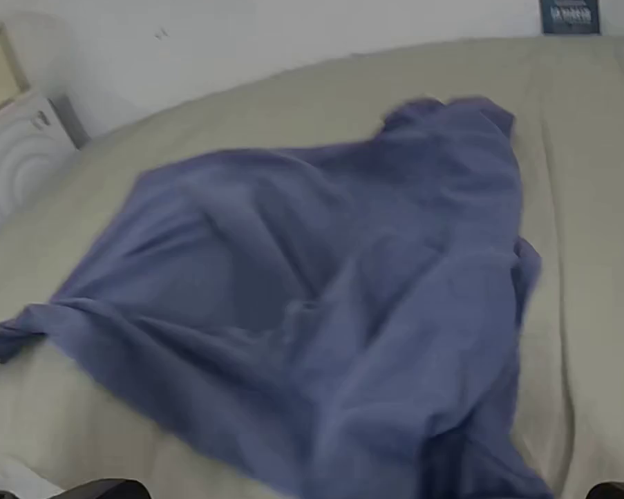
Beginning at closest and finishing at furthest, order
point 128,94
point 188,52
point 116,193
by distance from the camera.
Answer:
1. point 116,193
2. point 188,52
3. point 128,94

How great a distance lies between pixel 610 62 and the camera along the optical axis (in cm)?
49.6

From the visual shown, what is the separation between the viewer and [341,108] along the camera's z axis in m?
0.63

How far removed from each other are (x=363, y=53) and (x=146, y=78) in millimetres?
772

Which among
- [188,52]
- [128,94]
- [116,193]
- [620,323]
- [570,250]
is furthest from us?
[128,94]

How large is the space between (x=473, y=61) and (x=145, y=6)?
108.1 centimetres

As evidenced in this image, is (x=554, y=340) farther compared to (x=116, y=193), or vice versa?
(x=116, y=193)

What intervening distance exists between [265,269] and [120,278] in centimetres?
19.9

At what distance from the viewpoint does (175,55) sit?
1.21 m

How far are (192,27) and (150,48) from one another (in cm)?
18.2

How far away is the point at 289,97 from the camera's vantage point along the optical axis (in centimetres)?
80.1

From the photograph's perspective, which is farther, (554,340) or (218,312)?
(218,312)

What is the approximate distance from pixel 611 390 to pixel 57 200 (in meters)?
1.13

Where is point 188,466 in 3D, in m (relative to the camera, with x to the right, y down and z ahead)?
(-0.085, 0.138, 0.223)

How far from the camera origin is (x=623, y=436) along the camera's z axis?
143mm

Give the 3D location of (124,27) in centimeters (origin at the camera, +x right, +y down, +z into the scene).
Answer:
(-67.8, -79.1, 117.0)

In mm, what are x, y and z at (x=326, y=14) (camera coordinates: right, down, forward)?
(21, -693, 1040)

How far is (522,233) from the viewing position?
278 millimetres

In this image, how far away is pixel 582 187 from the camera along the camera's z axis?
0.29m

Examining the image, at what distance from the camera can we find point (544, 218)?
282 millimetres

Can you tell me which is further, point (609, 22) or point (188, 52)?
point (188, 52)

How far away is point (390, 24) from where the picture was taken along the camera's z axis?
3.340 feet

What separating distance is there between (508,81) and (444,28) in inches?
23.43
